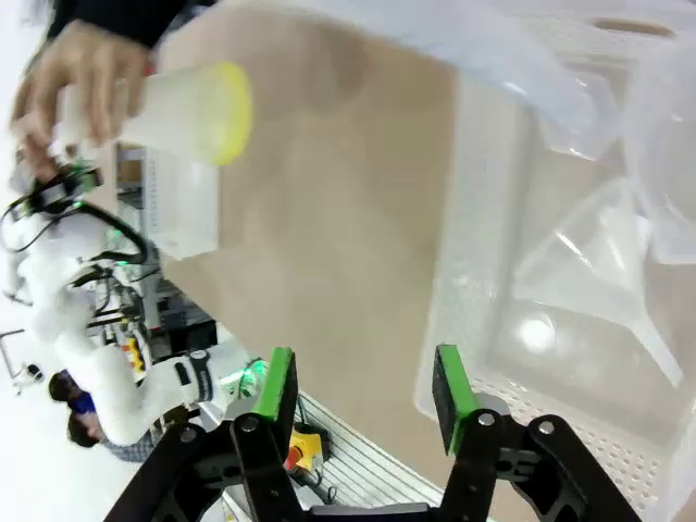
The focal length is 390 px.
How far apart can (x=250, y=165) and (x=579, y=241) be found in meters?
0.450

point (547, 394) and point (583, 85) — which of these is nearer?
point (583, 85)

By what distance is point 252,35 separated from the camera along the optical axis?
19.77 inches

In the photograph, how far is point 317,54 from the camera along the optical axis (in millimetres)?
416

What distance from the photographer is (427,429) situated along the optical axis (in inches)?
15.07

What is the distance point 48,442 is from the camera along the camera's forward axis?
2.003 meters

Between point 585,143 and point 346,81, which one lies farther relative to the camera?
point 346,81

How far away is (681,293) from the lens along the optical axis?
20.2 centimetres

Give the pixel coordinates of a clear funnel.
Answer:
[592,288]

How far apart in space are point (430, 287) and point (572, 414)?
173 millimetres

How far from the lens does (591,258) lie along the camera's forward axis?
25.1cm

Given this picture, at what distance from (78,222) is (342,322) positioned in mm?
512

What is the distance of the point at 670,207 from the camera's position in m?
0.201

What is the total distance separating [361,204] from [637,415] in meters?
0.326

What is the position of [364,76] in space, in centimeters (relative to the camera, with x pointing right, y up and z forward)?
(1.6, 19.6, 37.4)

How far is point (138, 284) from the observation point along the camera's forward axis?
5.734 ft

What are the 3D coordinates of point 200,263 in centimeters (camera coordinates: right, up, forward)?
(-29.5, 0.8, 74.5)

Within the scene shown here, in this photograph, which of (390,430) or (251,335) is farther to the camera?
(251,335)
